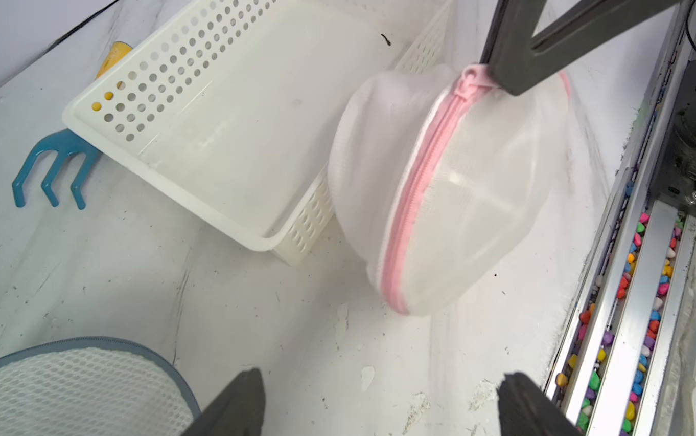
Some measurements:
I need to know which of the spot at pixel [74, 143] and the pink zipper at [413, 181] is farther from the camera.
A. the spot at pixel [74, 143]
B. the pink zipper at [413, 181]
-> A
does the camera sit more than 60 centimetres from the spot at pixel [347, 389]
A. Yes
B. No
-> B
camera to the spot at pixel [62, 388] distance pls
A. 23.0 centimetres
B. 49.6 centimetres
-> A
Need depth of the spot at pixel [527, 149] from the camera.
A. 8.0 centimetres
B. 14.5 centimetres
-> B
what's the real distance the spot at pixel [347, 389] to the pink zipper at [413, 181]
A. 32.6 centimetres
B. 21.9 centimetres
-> B
